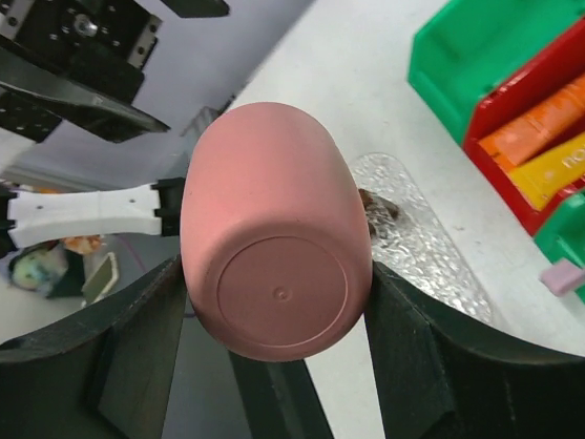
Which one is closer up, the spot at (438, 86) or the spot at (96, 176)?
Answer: The spot at (438, 86).
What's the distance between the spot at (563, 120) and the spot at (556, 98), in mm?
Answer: ~22 mm.
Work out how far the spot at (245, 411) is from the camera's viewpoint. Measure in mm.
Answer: ~612 mm.
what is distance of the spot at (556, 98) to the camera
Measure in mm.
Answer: ~379 mm.
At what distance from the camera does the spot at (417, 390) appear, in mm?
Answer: ~91 mm.
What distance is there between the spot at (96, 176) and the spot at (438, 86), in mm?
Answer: ~715 mm.
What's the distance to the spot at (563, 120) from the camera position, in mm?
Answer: ~374 mm.
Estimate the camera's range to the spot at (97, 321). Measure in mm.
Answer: ~86 mm.
